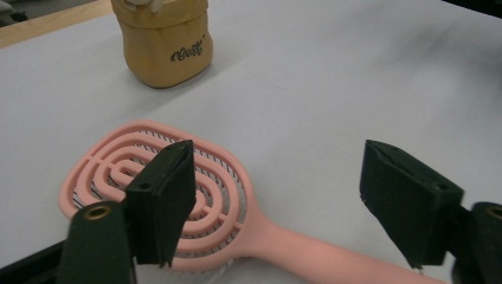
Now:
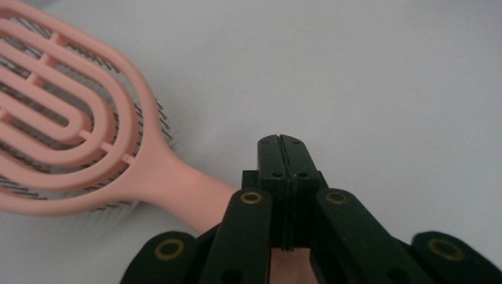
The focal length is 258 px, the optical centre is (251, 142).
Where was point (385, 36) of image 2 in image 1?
[412, 147]
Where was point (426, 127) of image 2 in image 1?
hidden
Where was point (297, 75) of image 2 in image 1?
[347, 172]
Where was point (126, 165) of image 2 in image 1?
[237, 229]
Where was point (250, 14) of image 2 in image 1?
[309, 123]
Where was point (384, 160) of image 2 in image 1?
hidden
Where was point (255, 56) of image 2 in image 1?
[314, 155]
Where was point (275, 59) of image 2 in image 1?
[330, 159]
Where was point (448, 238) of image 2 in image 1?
on the gripper
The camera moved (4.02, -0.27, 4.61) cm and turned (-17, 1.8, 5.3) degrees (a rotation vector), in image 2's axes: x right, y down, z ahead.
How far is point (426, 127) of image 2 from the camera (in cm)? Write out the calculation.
In image 1: hidden, so can't triangulate
Depth ≈ 14.2 cm
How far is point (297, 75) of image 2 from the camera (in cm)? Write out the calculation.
In image 1: (347, 172)
Lens distortion: small
Without the rotation = (347, 172) rotated by (17, -1.8, -5.3) degrees = (338, 86)
Disparity in x = 338 - 297 = 41 px
Pixels from centre = 338 - 251 = 87 px
Depth = (focal length · move right - pixels from centre · move ahead) / disparity = (258 · 4.02 - 87 · 4.61) / 41 = (1037.16 - 401.07) / 41 = 636.09 / 41 = 15.5 cm
